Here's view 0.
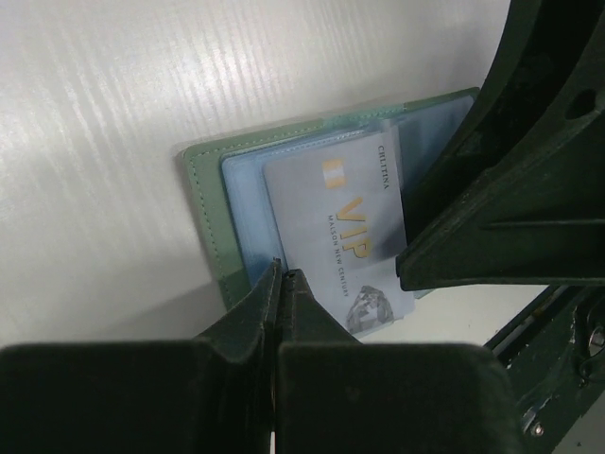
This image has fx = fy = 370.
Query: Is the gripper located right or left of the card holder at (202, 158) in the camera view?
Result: right
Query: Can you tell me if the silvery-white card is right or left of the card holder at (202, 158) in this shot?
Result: right
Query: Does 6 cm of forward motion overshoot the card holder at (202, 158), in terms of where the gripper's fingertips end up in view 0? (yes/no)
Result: yes
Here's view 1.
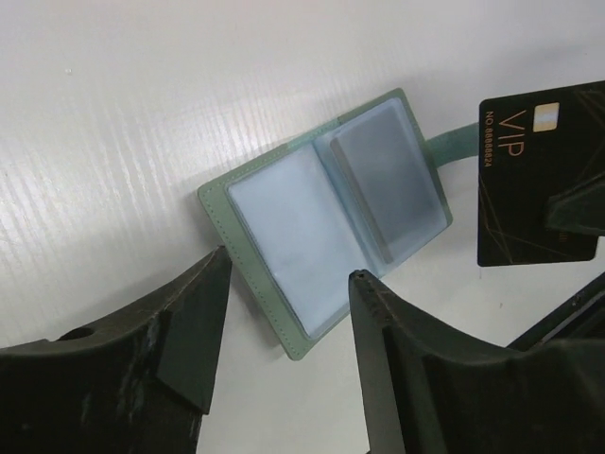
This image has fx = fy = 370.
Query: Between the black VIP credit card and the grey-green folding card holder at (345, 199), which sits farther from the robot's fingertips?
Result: the black VIP credit card
